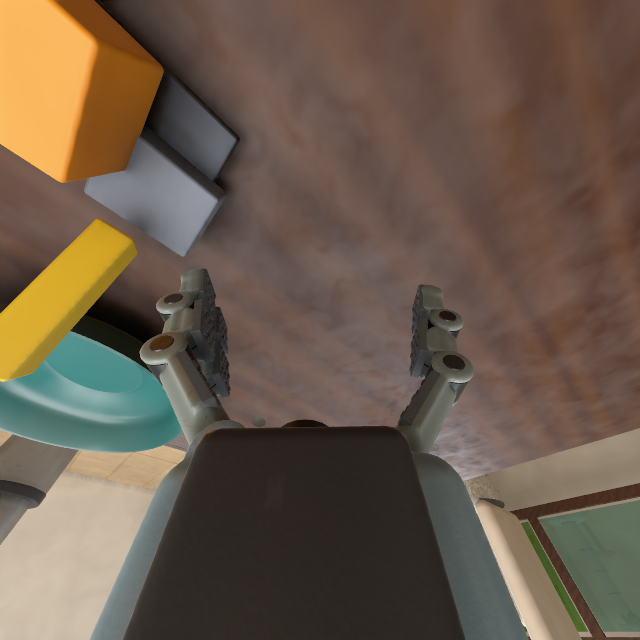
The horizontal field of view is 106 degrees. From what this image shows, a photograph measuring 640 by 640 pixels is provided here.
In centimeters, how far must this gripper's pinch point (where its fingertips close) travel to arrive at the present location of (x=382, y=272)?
8.8

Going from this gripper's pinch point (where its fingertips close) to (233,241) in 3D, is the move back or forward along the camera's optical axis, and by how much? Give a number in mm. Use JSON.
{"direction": "forward", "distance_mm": 42}

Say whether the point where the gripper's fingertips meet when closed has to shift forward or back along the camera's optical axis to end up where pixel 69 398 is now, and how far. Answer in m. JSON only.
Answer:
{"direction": "forward", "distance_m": 0.142}

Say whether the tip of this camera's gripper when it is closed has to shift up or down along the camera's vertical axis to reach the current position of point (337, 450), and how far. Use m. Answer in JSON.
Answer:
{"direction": "down", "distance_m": 0.031}

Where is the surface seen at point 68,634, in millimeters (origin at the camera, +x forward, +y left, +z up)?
(2195, 2315, -2895)

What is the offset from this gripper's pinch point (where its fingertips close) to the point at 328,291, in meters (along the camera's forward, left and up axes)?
(0.072, -0.010, 0.013)

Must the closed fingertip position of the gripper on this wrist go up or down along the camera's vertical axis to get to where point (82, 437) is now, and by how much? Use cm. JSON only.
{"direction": "down", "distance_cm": 15.7}

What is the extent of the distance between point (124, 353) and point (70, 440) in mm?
208

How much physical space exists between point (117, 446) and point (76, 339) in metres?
0.151

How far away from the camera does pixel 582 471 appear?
80.11 inches

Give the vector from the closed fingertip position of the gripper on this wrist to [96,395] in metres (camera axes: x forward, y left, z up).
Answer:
(0.147, 0.271, -0.105)

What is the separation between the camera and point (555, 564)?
1.686m

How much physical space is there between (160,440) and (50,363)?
0.470 ft

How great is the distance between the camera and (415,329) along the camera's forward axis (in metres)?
0.117

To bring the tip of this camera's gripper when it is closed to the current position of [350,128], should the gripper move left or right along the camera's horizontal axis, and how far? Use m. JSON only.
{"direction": "right", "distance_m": 0.021}

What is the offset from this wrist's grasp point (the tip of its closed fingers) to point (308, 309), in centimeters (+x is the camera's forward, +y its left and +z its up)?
(8.4, 0.9, -0.3)

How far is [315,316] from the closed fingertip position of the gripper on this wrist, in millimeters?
90

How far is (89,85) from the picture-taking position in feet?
0.270

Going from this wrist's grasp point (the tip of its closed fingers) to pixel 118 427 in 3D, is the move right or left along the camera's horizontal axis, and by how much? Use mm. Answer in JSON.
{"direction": "left", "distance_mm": 257}

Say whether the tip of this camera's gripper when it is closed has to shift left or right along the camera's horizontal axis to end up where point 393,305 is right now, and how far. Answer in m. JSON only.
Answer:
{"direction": "right", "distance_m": 0.072}
